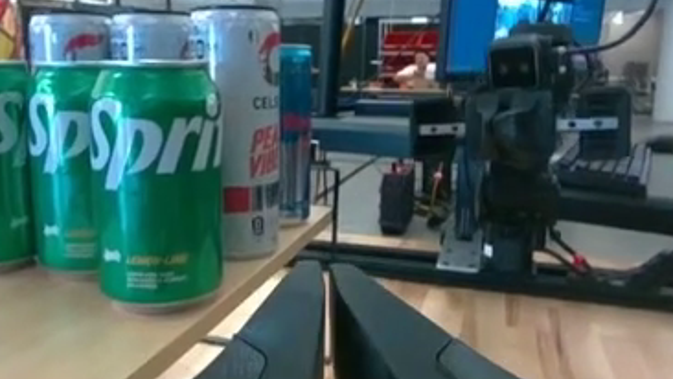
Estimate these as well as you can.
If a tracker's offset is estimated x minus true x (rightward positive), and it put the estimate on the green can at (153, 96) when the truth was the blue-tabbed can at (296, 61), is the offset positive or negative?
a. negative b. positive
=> a
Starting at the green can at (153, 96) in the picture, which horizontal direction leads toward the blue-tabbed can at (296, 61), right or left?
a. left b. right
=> b
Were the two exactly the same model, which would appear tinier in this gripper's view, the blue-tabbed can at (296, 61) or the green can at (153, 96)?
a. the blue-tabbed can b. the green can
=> a
